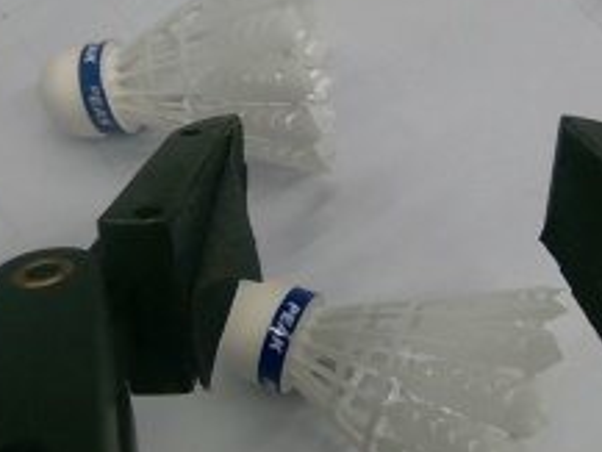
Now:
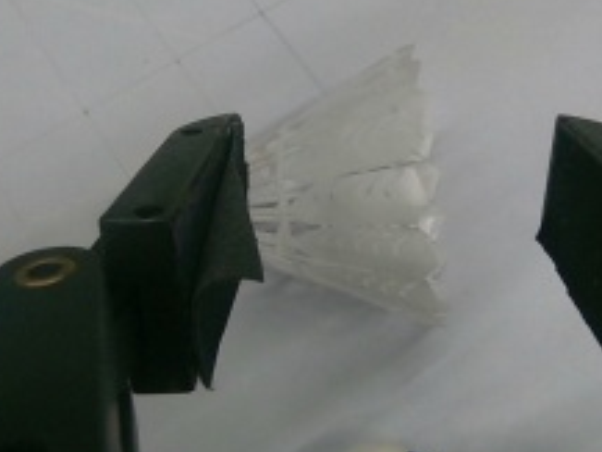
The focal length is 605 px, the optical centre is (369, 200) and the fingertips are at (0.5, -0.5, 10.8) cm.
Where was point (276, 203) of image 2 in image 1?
[173, 81]
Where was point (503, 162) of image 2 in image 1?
[389, 73]
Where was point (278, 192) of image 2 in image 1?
[174, 72]
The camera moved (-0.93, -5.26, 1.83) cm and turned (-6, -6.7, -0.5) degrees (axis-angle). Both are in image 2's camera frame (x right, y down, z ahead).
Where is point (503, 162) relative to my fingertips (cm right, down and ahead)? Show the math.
Same point in image 1: (389, 73)
Lens distortion: small
Without the rotation = (389, 73) rotated by (6, 6.7, 0.5) degrees = (464, 4)
Shift in y = 4 − 162 = -158 px
Pixels from centre = 4 − 200 = -196 px
Depth = (focal length × move down − pixels from centre × move ahead) / shift = (605 × (-5.26) − (-196) × 1.83) / (-158) = (-3182.3 − (-358.68)) / (-158) = -2823.62 / (-158) = 17.9 cm
Right of the camera = (x − centre x) × depth / focal length = (503 − 369) × 17.9 / 605 = 4.0 cm
Down from the camera = (y − centre y) × depth / focal length = (162 − 200) × 17.9 / 605 = -1.1 cm
From the fingertips = (right, down, depth) − fingertips = (4.0, -1.1, 17.9) − (0.5, -0.5, 10.8) = (3.5, -0.6, 7.1) cm
Between the fingers? no
